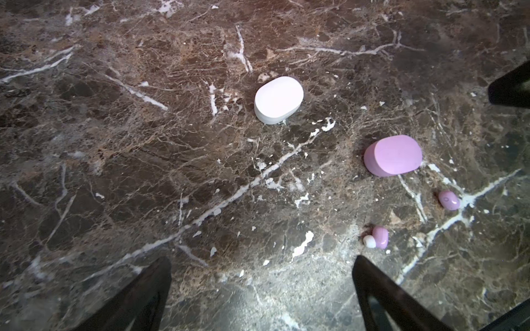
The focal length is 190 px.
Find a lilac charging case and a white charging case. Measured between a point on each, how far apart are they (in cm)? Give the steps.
Lilac charging case: pixel (392, 156), depth ≈ 20.5 cm
White charging case: pixel (278, 98), depth ≈ 20.9 cm
Difference in the image plane ≈ 14.0 cm
Depth difference = 20.9 - 20.5 = 0.4 cm
Total distance = √(difference in the image plane² + depth difference²) = √(14.0² + 0.4²) = 14.0 cm
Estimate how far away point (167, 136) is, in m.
0.211
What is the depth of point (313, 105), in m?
0.240
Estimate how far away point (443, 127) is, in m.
0.253
